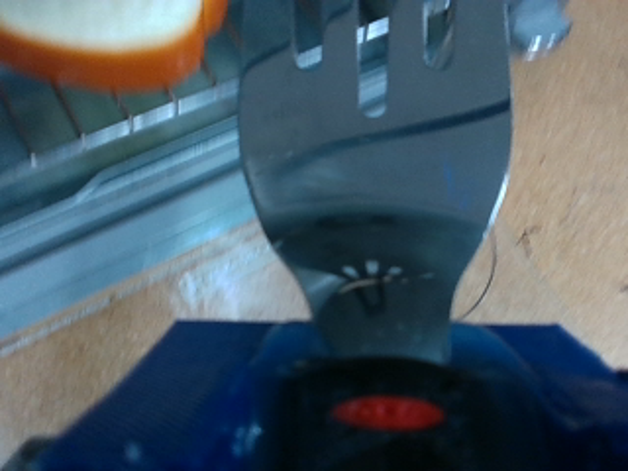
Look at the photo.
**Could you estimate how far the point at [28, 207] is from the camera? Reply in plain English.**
Seen from the camera, the point at [28, 207] lies at a depth of 25.5 centimetres.

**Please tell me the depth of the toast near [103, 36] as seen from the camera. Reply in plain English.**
The toast near [103, 36] appears at a camera distance of 21.0 centimetres.

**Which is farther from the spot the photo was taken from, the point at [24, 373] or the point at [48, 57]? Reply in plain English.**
Of the point at [24, 373] and the point at [48, 57], the one with the larger depth is the point at [24, 373].

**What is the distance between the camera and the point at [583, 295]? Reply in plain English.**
From the lens, the point at [583, 295] is about 39.7 centimetres away.

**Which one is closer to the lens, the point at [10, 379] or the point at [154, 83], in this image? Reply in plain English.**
Between the point at [10, 379] and the point at [154, 83], the lens is nearest to the point at [154, 83].

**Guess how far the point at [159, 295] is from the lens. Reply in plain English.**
The distance from the camera to the point at [159, 295] is 33.7 centimetres.

